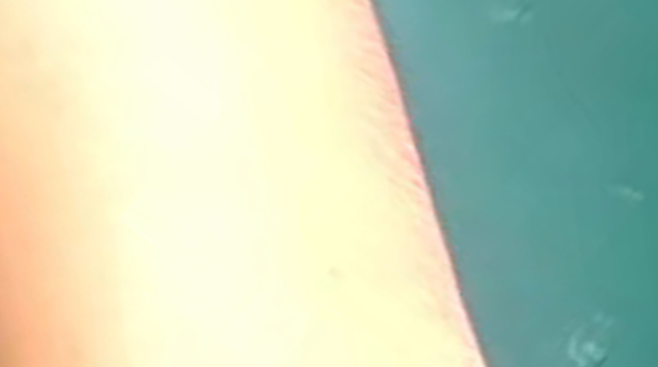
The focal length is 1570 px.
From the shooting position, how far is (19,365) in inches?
6.92

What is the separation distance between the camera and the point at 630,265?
251 millimetres

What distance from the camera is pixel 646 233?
255mm

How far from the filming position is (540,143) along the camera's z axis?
271mm

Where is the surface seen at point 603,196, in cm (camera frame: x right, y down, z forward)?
(4.6, 0.2, 26.2)

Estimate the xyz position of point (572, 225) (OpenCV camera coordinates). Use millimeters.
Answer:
(40, 7, 259)

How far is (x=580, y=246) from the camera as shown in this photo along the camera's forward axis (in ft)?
0.84

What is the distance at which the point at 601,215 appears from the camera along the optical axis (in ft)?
0.85

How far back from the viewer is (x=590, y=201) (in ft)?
0.86

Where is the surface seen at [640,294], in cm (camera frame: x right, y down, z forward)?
(4.9, 1.7, 24.7)

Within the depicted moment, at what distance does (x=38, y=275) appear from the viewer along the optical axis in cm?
17.5

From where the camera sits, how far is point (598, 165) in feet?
0.87
